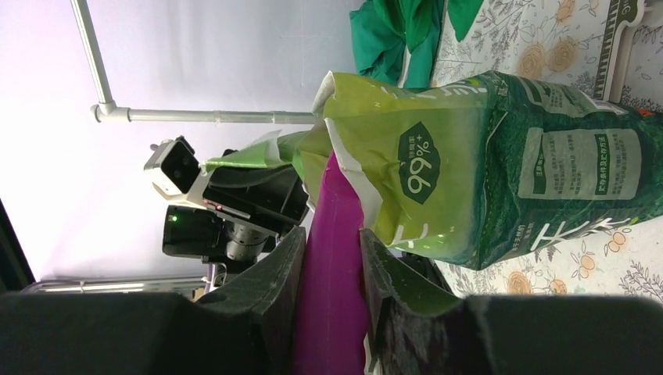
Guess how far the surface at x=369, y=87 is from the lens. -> About 6.9 inches from the camera.
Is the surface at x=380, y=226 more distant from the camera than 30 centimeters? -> no
